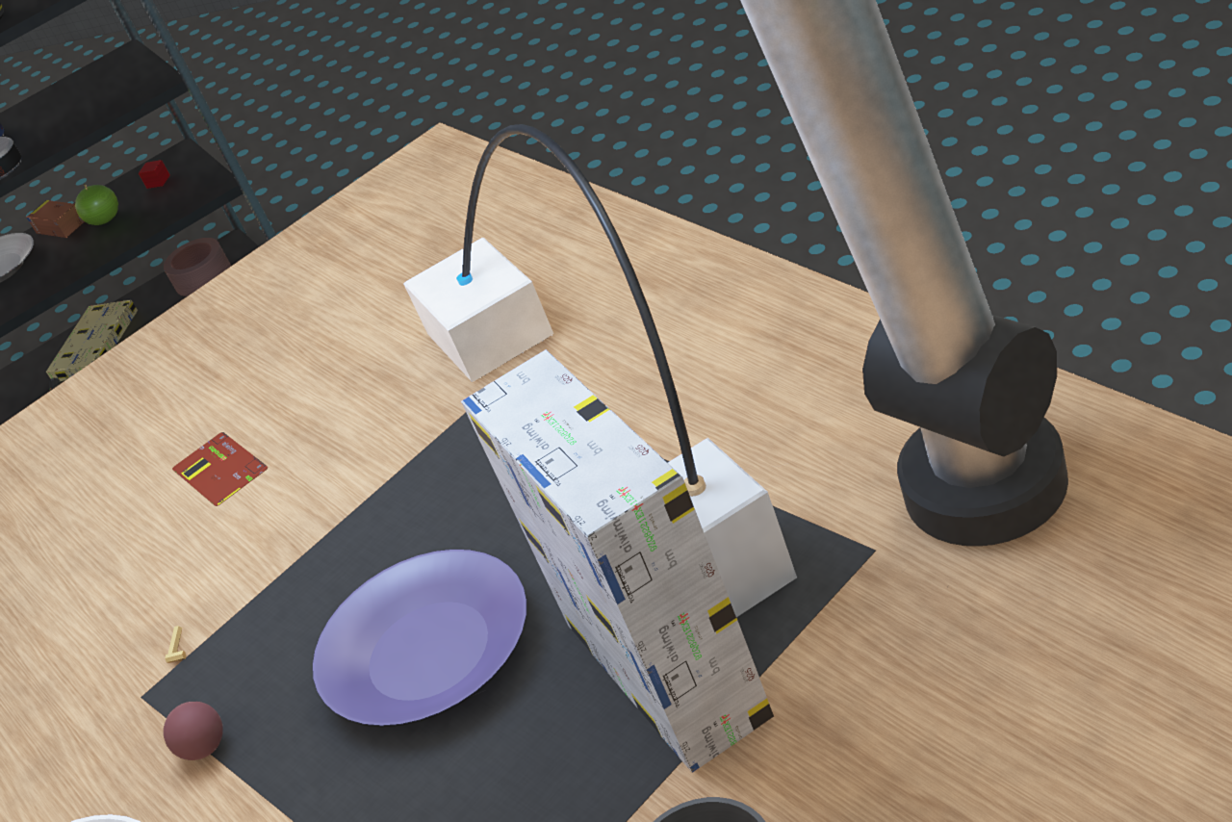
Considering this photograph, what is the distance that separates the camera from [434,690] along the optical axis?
1.122 meters

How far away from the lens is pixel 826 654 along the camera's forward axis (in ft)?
3.443

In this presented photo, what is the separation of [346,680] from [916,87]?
6.037 ft

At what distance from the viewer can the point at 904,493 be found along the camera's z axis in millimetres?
1094

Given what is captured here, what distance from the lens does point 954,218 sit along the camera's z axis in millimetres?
947

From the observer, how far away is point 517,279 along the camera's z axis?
4.486ft

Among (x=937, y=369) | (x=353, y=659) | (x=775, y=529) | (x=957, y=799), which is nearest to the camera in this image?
(x=957, y=799)

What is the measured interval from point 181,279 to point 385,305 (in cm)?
144.0

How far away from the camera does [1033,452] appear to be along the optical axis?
1077mm

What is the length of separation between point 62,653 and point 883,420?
25.61 inches

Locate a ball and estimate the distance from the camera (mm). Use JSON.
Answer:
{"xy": [192, 731], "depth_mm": 1122}

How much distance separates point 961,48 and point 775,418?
1.692m

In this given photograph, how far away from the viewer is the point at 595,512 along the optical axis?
89.4cm

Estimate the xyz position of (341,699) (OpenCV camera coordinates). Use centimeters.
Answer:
(-18.6, 19.5, 112.4)

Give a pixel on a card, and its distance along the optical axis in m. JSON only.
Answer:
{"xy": [219, 469], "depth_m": 1.399}

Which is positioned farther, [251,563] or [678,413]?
[251,563]

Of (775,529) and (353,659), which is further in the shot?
(353,659)

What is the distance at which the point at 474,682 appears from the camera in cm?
109.8

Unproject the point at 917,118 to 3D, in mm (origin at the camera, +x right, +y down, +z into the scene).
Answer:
(163, -158, 897)
